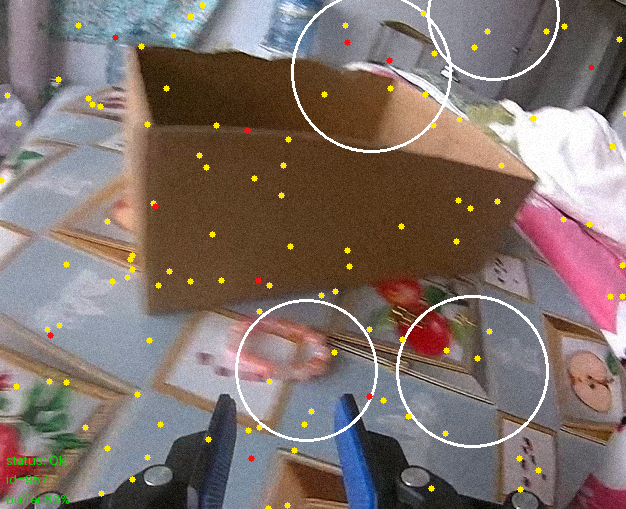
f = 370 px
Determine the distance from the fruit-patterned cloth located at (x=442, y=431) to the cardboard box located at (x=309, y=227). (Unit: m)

0.141

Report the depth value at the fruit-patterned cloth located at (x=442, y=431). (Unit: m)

0.192

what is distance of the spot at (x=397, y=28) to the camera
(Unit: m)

1.947

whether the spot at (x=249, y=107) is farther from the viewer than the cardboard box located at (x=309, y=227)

Yes

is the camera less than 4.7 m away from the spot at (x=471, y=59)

Yes

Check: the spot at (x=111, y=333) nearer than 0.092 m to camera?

No

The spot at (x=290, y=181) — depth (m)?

0.172

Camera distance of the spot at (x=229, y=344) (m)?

0.198

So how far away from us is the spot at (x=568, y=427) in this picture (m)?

0.221

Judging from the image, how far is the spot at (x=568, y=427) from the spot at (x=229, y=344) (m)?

0.268

